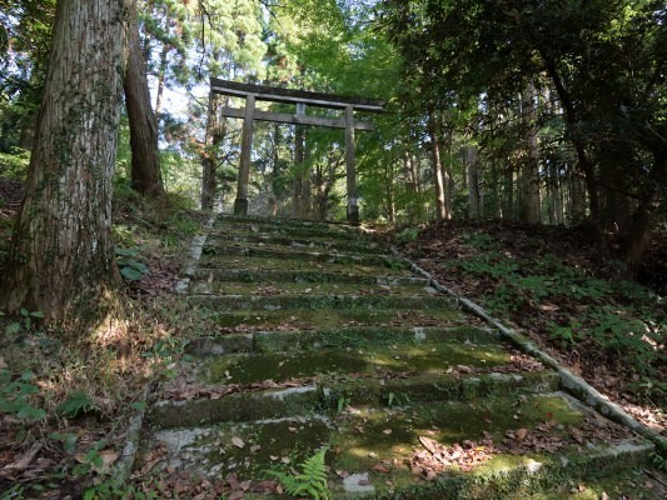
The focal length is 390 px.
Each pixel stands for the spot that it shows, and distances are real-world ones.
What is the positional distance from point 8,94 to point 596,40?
26.2 feet

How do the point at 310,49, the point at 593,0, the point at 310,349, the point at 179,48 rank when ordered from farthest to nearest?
the point at 179,48
the point at 310,49
the point at 593,0
the point at 310,349

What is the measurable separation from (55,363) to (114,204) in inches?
128

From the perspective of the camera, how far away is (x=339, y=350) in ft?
11.3

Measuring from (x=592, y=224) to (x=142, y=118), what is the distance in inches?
303

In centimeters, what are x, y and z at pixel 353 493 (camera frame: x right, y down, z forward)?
(11, 127, 201)

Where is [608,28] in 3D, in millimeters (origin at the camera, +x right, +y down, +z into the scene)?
(3942, -3179, 5428)

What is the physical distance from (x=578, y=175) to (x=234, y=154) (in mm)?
13813

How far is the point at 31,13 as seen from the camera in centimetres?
513

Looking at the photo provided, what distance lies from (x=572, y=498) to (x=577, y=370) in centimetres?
161

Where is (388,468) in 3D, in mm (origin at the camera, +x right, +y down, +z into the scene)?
(319, 1263, 2220)

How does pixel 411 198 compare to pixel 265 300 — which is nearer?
pixel 265 300

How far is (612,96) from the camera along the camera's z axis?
17.9ft

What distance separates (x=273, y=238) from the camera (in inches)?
236

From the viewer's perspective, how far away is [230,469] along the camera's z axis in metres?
2.15

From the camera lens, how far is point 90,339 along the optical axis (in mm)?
2766

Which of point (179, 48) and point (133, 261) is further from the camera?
point (179, 48)

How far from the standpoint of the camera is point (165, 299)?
3506 millimetres

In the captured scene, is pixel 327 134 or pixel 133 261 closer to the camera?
pixel 133 261

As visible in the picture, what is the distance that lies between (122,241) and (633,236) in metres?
7.02

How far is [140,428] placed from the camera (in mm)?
2346

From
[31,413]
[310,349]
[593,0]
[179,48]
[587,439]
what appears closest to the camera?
[31,413]

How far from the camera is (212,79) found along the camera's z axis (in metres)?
8.40
